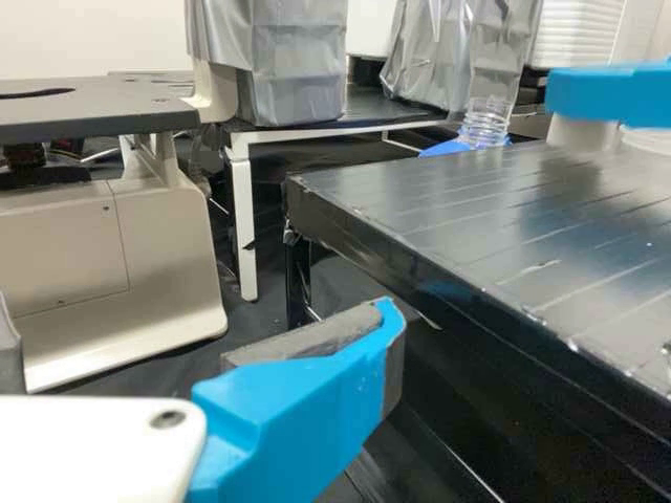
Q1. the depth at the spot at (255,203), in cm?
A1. 62.2 cm.

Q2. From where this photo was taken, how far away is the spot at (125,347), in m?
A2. 0.341 m.

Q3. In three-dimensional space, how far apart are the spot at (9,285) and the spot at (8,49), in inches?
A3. 24.4 in.

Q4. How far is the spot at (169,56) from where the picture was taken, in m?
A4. 0.823 m.

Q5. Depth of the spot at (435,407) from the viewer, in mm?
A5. 313 mm.

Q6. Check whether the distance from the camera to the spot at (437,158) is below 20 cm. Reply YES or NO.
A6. NO.

